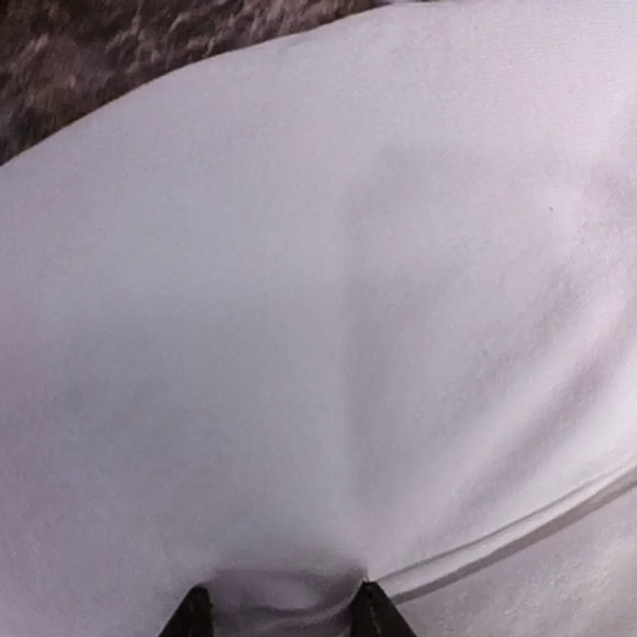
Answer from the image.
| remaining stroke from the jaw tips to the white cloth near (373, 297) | 0.7 in. |
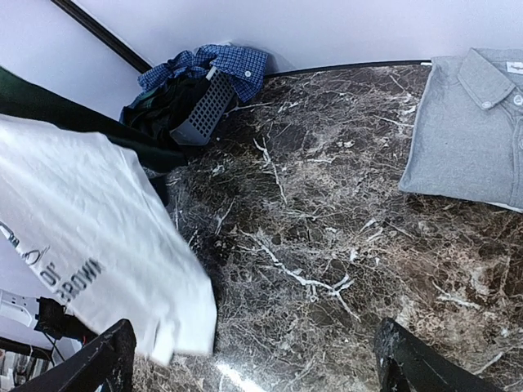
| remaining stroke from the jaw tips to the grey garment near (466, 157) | 6.1 in. |
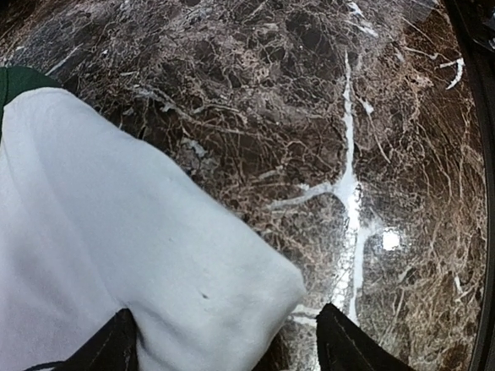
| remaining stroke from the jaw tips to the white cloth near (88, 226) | 0.6 in. |
